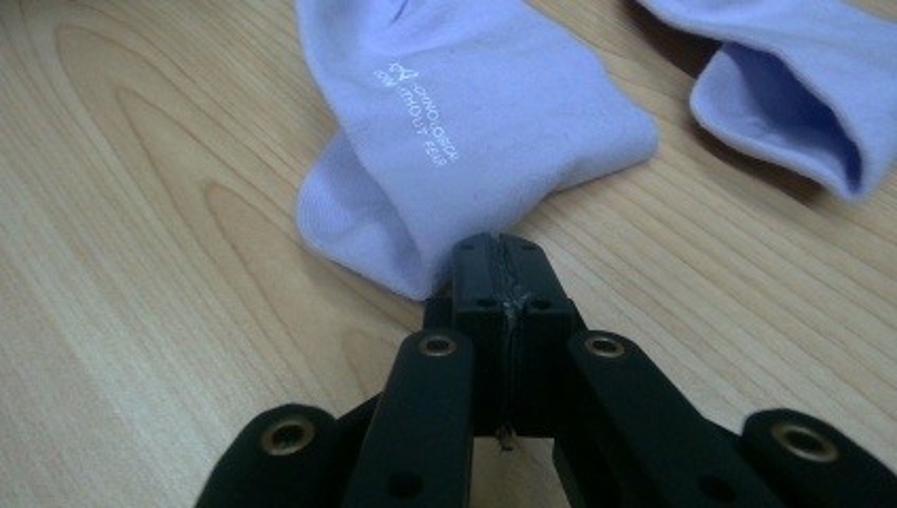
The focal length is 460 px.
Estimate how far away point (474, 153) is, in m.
0.12
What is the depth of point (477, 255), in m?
0.09
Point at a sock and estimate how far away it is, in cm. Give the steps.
Position in the image: (487, 117)
Opposite edges: (324, 150), (654, 150)
Apparent size = 654 - 324 = 330 px
Actual size ~ 9.5 cm
Distance = focal length * actual size / apparent size = 460 * 9.5 / 330 = 13.2 cm
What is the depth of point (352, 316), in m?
0.11
